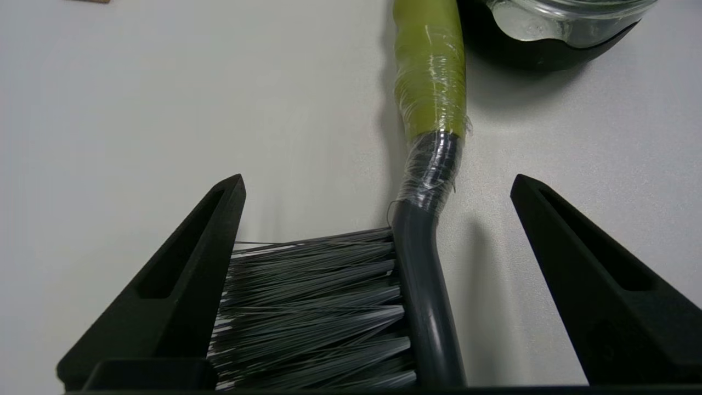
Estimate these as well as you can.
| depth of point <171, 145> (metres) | 0.17 |
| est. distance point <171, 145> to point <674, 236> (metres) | 0.22 |
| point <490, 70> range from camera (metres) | 0.16 |
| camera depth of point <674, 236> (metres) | 0.14 |
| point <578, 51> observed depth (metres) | 0.13 |
